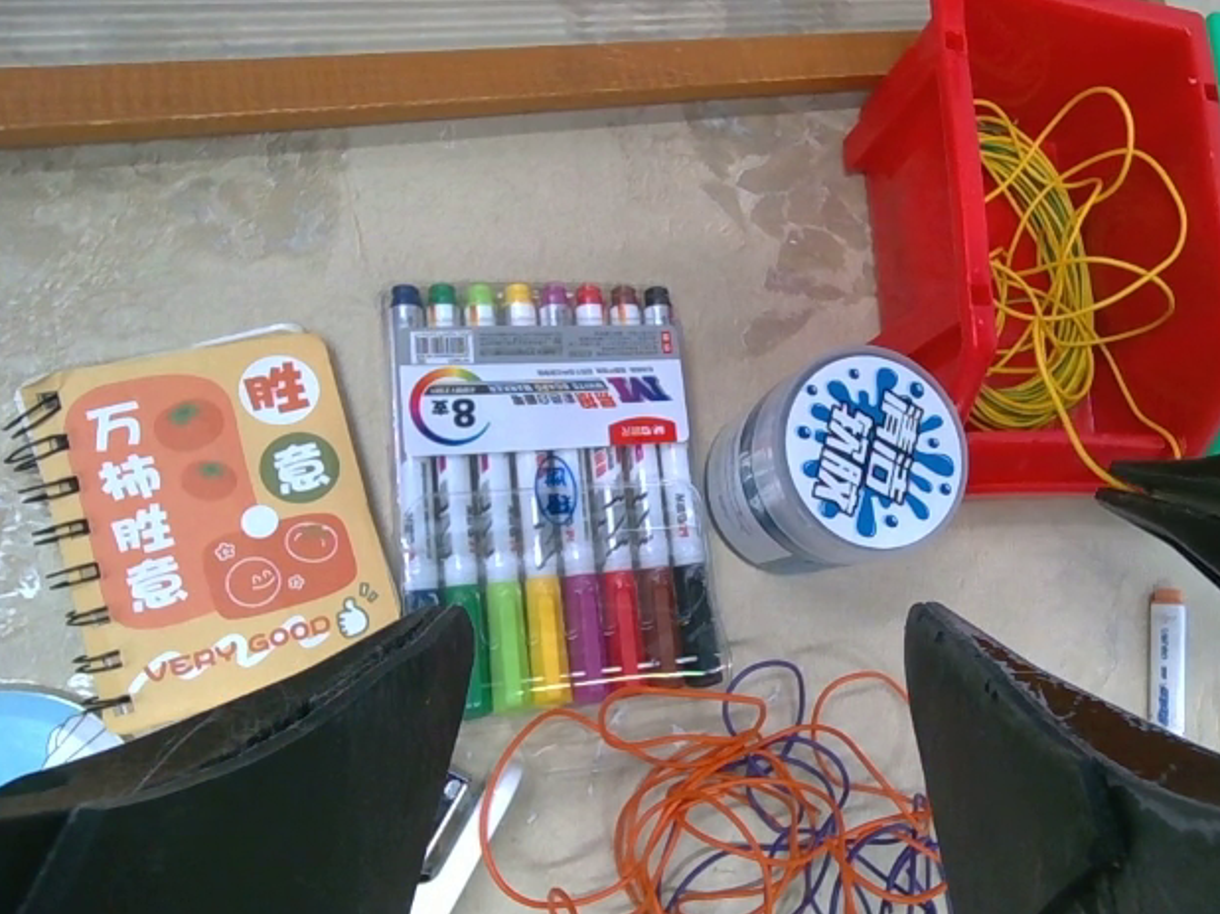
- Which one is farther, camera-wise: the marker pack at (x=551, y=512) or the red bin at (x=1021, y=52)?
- Between the marker pack at (x=551, y=512) and the red bin at (x=1021, y=52), the one lying at greater depth is the red bin.
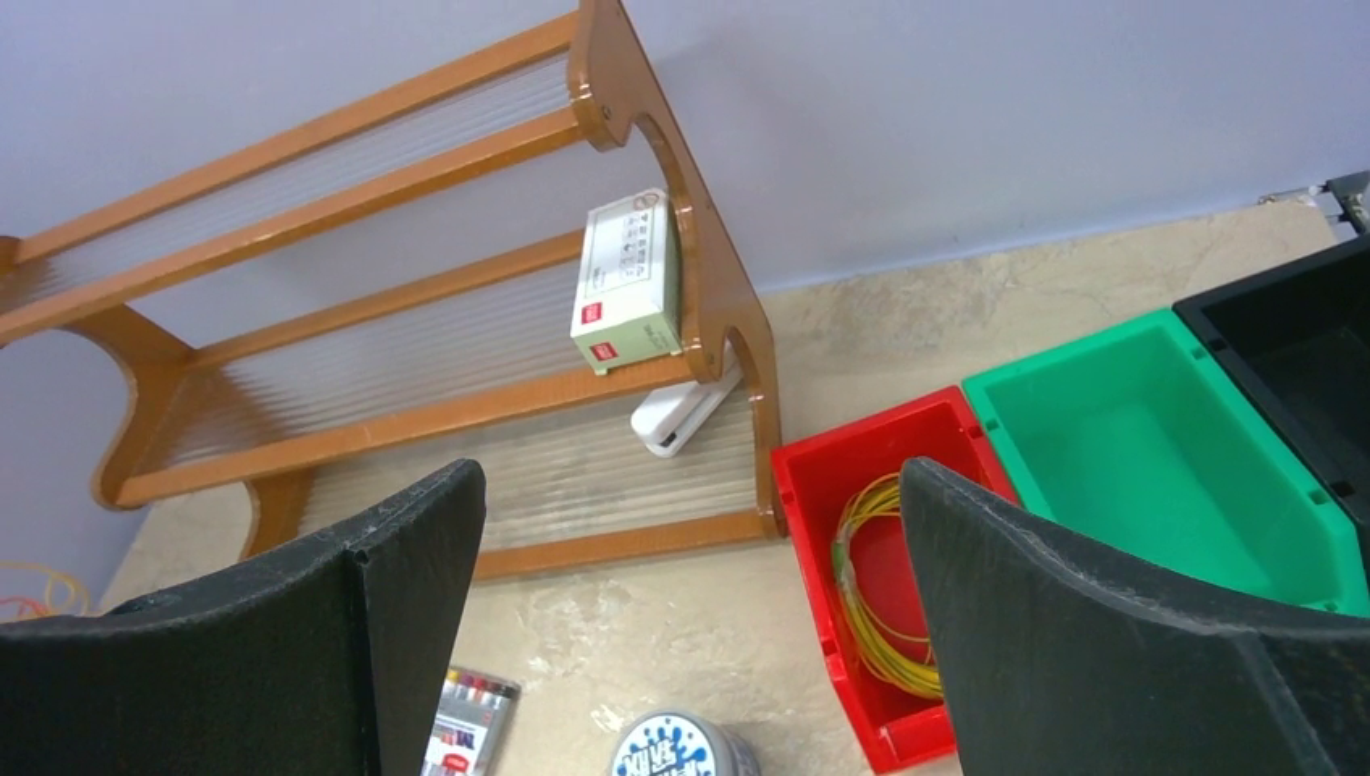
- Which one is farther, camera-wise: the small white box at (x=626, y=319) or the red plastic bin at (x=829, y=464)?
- Between the small white box at (x=626, y=319) and the red plastic bin at (x=829, y=464), the one lying at greater depth is the red plastic bin.
